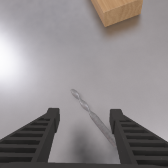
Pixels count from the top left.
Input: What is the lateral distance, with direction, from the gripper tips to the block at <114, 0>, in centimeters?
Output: right: 3.7 centimeters
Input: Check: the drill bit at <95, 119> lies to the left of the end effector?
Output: no
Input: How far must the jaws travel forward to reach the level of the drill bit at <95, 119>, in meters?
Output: around 0.026 meters
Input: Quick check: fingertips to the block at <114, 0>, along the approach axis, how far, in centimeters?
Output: around 11.0 centimeters
